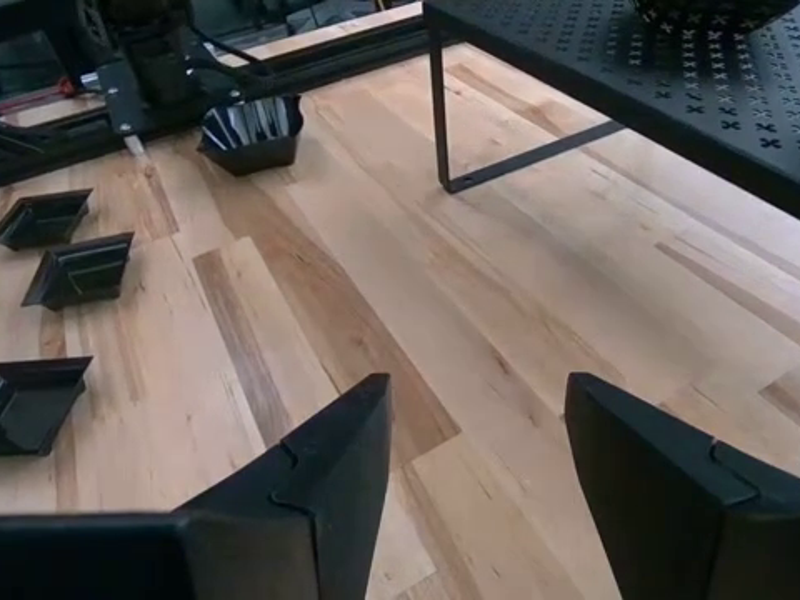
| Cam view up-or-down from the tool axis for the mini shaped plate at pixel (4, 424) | Down. |
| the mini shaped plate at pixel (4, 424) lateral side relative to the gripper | Left. |
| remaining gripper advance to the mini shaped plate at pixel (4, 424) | 153 mm. |
